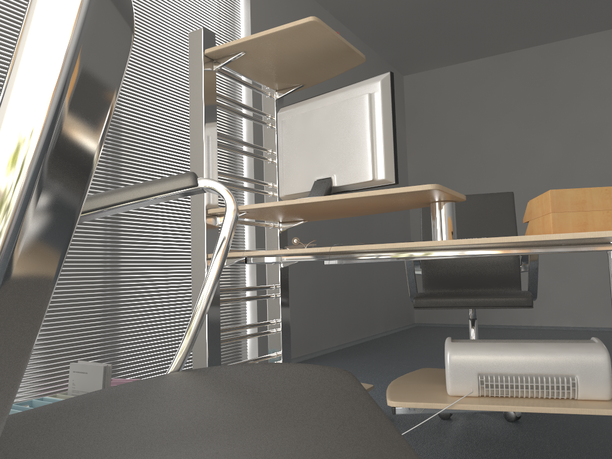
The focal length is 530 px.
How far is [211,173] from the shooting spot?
6.35ft

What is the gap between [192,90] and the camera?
6.42 feet

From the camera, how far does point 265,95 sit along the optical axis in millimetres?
2334

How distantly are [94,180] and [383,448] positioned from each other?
253 centimetres

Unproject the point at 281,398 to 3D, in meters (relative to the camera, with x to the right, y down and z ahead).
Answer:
(-0.02, 0.15, 0.46)

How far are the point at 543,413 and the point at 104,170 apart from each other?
236 centimetres

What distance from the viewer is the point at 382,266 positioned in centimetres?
546

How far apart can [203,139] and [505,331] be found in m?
4.37

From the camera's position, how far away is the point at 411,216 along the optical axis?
6270mm

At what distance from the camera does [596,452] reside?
72.8 inches

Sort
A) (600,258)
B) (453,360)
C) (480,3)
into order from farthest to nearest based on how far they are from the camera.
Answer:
(600,258) → (480,3) → (453,360)

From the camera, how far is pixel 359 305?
4.93 metres

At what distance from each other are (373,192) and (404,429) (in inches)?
44.9

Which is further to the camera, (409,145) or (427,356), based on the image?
(409,145)

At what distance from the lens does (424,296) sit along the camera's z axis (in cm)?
230

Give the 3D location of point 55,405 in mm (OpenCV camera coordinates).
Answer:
(-279, 196, 590)

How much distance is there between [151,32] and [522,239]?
2452 millimetres

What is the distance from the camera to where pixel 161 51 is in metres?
3.05

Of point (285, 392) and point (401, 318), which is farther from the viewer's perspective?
point (401, 318)

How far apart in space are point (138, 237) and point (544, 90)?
4.65 metres

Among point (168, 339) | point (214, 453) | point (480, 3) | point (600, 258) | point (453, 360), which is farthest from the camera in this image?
point (600, 258)

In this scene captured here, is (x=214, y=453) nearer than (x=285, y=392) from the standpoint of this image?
Yes

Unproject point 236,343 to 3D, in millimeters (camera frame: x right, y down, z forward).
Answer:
(-450, 741, 3452)
